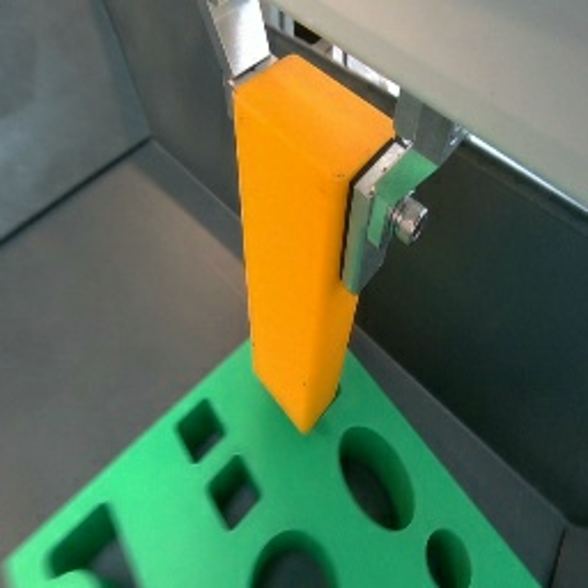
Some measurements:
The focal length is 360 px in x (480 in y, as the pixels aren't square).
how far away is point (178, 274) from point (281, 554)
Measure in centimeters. 21.8 centimeters
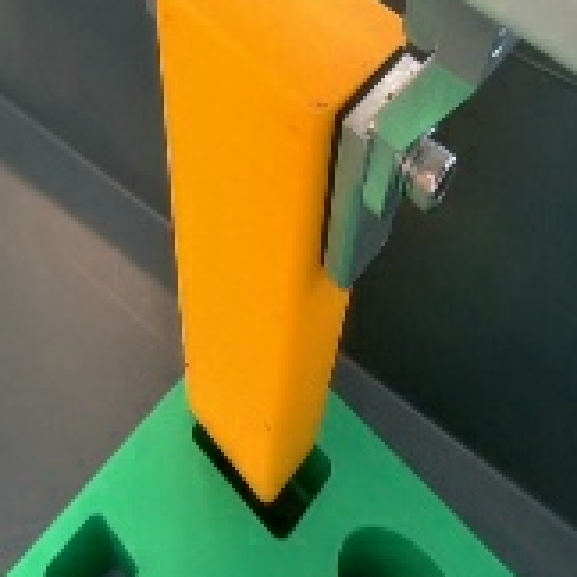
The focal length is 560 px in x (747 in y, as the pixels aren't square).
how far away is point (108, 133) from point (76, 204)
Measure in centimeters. 4.1 centimeters
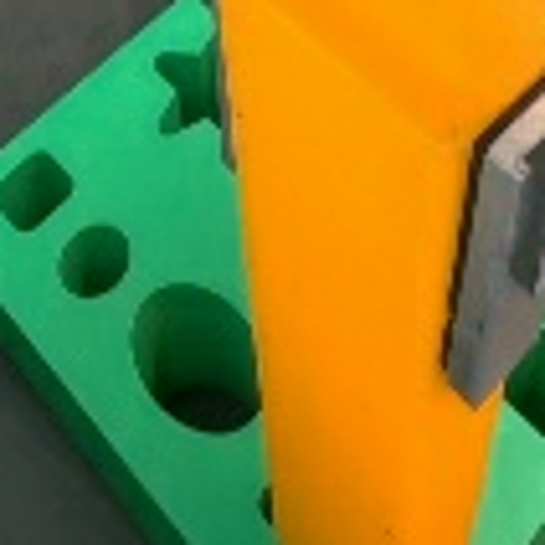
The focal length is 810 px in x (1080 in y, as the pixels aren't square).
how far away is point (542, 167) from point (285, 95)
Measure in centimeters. 4.4 centimeters
